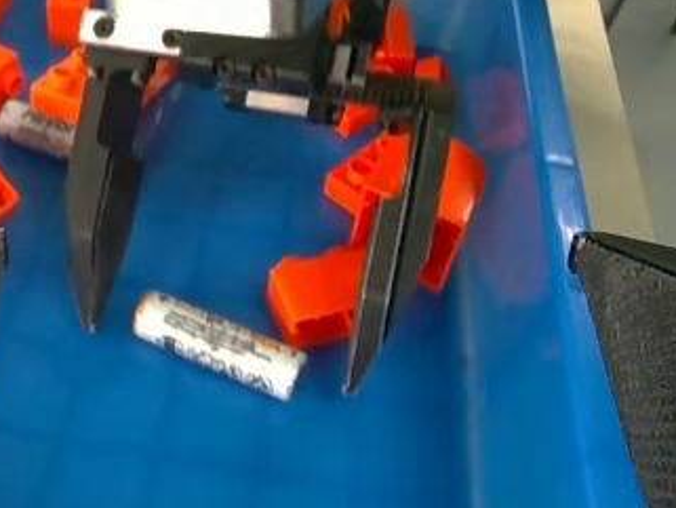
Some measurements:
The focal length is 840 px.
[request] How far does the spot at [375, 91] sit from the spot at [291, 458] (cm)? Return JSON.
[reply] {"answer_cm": 9.1}
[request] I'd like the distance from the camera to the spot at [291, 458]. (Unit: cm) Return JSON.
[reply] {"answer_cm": 20.4}
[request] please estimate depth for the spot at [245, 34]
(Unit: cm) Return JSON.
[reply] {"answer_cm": 16.5}
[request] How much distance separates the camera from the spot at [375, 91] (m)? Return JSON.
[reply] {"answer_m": 0.202}
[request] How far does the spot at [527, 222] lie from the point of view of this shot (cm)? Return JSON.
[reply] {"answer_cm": 20.3}
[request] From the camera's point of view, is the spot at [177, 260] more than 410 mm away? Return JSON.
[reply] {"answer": false}
